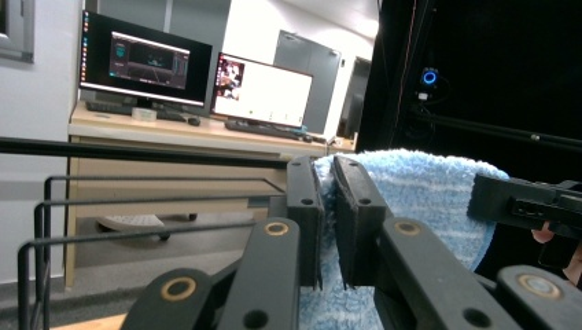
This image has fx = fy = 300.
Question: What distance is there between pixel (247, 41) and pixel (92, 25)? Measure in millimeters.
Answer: ~3277 millimeters.

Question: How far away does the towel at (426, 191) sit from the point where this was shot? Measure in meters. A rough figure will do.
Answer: ~0.15 meters.

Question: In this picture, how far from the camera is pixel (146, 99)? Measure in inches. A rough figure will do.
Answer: ~62 inches.

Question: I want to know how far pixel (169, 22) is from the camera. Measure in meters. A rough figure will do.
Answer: ~1.70 meters.

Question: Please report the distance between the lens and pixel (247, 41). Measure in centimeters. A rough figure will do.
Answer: ~441 centimeters.

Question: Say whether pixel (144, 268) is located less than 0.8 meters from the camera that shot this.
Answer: No.

